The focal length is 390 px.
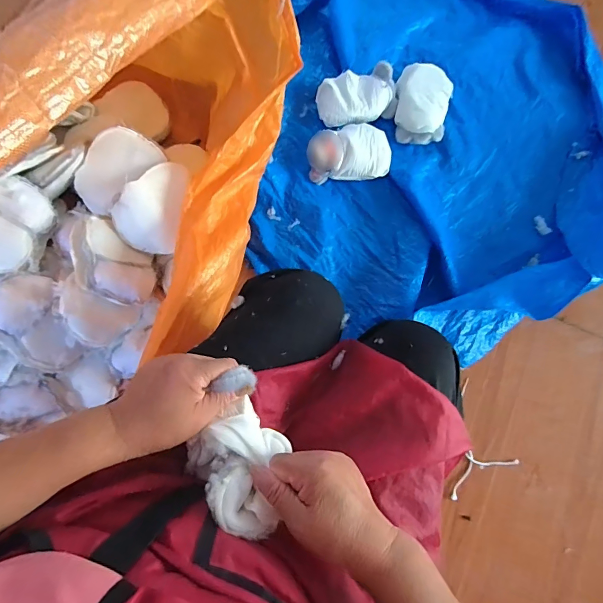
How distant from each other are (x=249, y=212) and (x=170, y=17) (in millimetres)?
329

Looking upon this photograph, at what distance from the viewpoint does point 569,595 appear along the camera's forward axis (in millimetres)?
722

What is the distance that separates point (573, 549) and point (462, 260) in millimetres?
591

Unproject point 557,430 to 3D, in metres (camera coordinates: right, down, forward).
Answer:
(0.515, 0.260, 0.781)

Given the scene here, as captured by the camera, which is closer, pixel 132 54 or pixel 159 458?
pixel 159 458

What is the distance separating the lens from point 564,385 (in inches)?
31.36

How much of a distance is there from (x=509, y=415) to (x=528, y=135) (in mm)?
635

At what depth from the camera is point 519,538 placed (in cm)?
73.7

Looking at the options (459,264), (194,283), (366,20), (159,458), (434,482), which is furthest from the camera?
(366,20)

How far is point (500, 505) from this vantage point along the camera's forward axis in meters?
0.75

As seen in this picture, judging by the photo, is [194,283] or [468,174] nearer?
[194,283]

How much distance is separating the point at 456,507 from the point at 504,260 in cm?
51.0

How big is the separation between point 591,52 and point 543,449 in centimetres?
90.9

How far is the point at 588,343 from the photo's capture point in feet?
2.65

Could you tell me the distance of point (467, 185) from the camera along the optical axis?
0.89 meters

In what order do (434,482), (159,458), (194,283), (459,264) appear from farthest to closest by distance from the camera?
1. (459,264)
2. (194,283)
3. (434,482)
4. (159,458)

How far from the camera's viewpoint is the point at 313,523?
0.30 meters

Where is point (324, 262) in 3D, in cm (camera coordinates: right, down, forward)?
(4.8, -8.4, 83.2)

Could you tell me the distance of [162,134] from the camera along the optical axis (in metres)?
0.87

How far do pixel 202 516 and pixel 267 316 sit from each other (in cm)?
21.3

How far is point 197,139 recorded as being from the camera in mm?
859

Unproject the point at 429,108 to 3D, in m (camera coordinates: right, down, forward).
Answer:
(0.283, -0.425, 0.853)

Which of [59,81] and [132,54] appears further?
[132,54]
